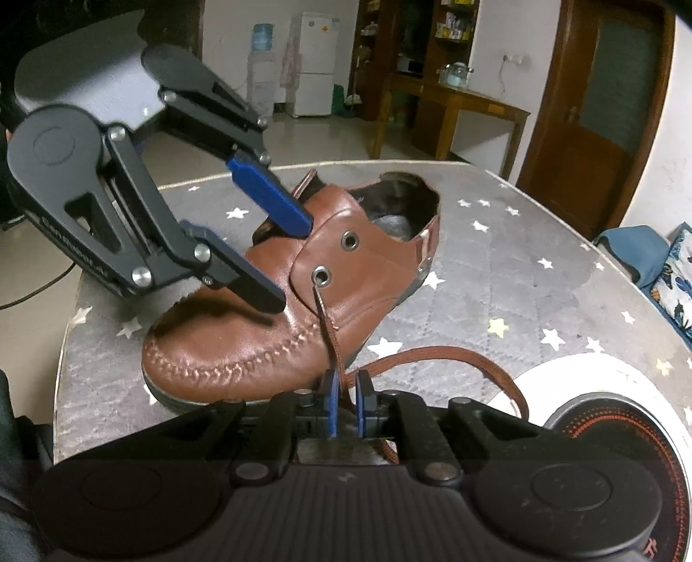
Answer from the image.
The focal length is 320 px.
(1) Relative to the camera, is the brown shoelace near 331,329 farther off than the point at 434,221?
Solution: no
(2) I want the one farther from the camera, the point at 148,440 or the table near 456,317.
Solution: the table near 456,317
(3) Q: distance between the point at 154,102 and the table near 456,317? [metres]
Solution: 0.259 m
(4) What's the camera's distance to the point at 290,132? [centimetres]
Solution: 305.5 cm
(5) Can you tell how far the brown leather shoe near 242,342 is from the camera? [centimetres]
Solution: 16.5 cm
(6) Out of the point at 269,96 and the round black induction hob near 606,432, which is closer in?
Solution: the round black induction hob near 606,432
